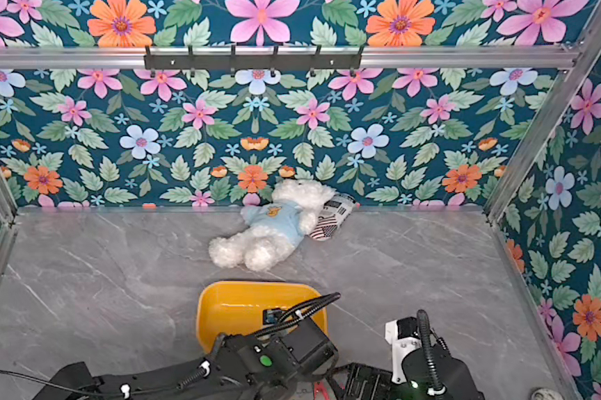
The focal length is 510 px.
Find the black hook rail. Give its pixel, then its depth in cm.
(189, 60), 93.7 cm
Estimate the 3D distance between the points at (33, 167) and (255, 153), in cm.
50.9
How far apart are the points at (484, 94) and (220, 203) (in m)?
0.611
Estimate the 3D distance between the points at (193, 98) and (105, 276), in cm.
42.0
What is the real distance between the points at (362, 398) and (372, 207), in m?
0.680
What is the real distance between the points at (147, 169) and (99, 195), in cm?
14.4
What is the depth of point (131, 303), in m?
1.053
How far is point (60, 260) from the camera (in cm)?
114.6
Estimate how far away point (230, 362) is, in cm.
59.9
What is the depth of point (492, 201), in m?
1.228
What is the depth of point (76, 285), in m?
1.093
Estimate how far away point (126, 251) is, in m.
1.154
